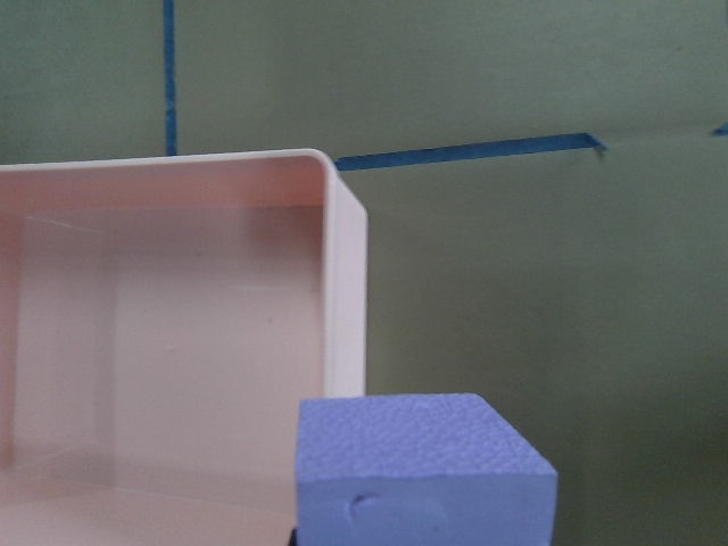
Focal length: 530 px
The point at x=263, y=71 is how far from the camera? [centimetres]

approximately 37.8 centimetres

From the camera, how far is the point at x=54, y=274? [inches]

approximately 16.3 inches

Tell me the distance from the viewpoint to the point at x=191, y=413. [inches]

approximately 15.0 inches

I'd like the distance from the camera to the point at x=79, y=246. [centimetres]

approximately 40.9 centimetres

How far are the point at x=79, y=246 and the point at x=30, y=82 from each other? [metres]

approximately 0.147 metres

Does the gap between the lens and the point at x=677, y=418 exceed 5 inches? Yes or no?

yes

